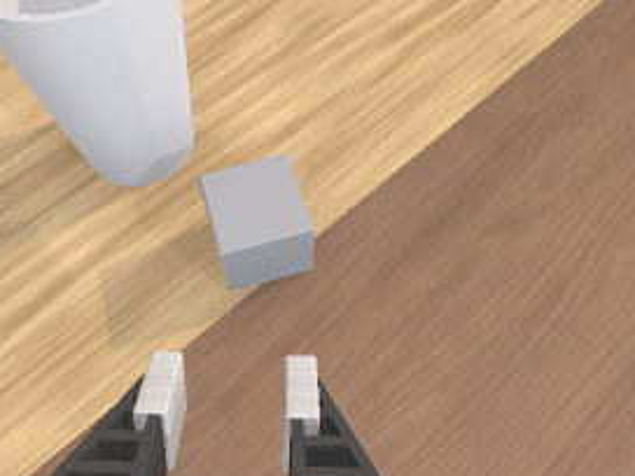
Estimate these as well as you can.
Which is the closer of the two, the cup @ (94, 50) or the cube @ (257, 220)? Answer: the cup
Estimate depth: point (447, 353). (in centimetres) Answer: ~23.2 centimetres
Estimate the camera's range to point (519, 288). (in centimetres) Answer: ~24.6 centimetres
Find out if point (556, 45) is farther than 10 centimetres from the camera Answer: yes
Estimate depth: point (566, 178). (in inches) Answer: ~10.8 inches
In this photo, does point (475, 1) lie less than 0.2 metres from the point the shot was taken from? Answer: no
